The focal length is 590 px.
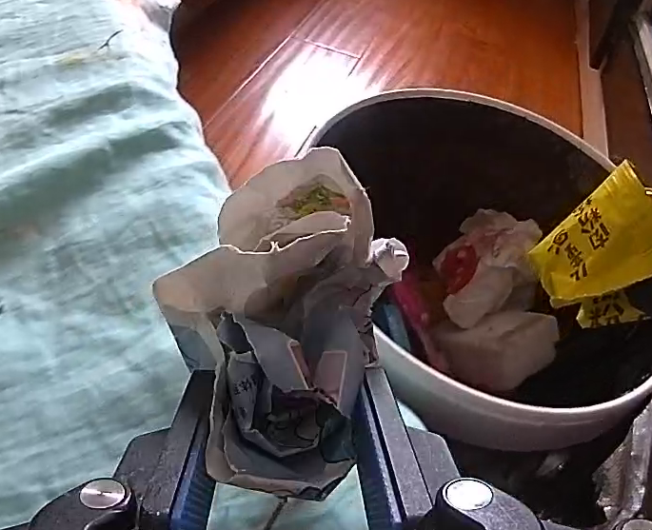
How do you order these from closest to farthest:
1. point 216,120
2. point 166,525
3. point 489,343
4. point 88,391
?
point 166,525 < point 88,391 < point 489,343 < point 216,120

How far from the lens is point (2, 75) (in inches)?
9.33

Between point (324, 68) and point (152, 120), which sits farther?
point (324, 68)

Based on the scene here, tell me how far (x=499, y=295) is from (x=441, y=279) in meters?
0.039

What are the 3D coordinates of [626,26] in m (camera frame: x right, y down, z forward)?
(0.603, -0.459, 0.984)

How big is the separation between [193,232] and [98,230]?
0.033 metres

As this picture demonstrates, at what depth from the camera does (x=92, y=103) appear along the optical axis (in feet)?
0.754

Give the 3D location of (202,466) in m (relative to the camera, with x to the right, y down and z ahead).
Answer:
(-0.020, 0.034, 0.093)

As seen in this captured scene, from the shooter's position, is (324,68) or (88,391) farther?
(324,68)

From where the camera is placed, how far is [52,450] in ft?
0.460

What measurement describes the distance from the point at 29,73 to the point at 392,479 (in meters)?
0.246

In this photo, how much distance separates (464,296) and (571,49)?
1.438 meters

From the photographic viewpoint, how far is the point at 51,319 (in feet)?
0.550

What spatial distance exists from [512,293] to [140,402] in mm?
256

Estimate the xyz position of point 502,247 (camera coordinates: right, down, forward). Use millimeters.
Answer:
(104, -9, 337)

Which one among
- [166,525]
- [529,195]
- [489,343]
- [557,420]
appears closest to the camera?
[166,525]

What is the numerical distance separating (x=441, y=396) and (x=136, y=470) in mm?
128

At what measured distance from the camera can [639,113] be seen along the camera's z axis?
79.8cm

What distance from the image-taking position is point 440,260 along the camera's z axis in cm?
36.4

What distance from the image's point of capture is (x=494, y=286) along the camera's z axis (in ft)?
1.097

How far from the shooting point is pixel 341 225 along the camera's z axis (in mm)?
115

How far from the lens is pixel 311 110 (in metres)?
1.060

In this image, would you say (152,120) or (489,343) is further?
(489,343)
